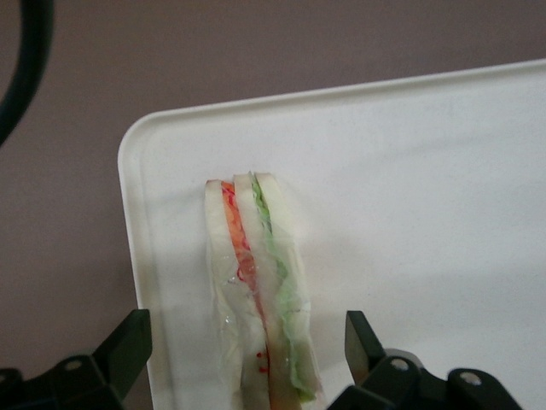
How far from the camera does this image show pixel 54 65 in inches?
9.47

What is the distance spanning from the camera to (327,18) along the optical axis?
8.98 inches

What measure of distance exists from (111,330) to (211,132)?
0.165m

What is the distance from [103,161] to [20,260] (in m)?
0.100

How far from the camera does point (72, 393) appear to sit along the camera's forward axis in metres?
0.090

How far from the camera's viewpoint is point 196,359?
239mm

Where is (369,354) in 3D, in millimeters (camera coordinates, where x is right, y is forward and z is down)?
(33, 114, 50)

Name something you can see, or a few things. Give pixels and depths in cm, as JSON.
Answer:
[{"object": "tray", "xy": [409, 171], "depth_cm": 22.9}]

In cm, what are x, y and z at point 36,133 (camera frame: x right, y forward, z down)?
(-17.7, 24.3, -5.6)

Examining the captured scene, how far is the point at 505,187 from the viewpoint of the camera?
0.226 metres

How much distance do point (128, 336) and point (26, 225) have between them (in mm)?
182

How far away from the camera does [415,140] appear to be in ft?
0.747

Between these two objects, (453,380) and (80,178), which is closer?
(453,380)

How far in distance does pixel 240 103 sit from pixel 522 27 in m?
0.195

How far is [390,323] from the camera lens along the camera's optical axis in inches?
9.19

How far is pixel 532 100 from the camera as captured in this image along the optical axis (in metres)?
0.223

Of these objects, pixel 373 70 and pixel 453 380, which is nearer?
pixel 453 380

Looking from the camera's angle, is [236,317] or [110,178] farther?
[110,178]
